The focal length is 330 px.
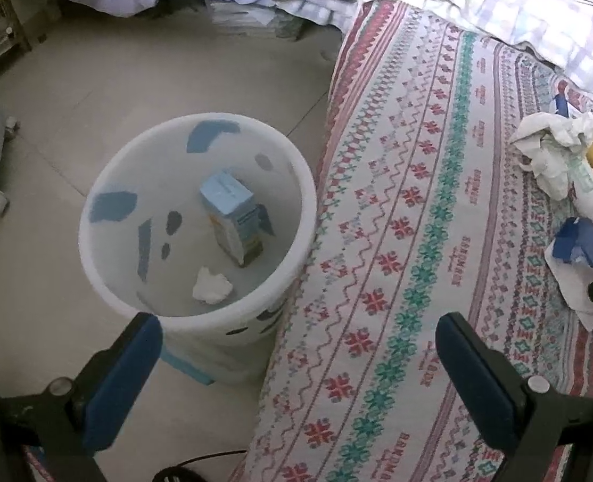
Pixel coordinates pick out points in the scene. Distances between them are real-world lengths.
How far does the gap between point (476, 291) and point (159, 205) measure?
0.977ft

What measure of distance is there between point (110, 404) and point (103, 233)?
0.206m

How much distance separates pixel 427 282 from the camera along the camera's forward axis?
7.83 inches

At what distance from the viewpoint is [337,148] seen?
248mm

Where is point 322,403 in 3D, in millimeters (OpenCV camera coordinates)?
(14, 89, 163)

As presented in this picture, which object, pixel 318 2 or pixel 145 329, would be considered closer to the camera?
pixel 145 329

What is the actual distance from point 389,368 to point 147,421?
41.7 cm

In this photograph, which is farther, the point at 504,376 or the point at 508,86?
the point at 508,86

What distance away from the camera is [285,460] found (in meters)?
0.149

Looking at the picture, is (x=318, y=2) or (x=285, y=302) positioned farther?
(x=318, y=2)

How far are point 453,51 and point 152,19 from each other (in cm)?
105.8

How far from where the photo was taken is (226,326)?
0.192 metres

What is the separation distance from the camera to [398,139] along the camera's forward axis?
25.0 cm

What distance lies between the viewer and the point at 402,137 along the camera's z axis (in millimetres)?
251

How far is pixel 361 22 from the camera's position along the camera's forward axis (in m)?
0.349

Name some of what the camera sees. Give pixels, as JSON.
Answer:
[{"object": "white bin", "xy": [200, 315]}]

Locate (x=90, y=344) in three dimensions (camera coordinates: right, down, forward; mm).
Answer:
(-345, 179, 454)

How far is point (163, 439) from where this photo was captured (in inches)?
15.64
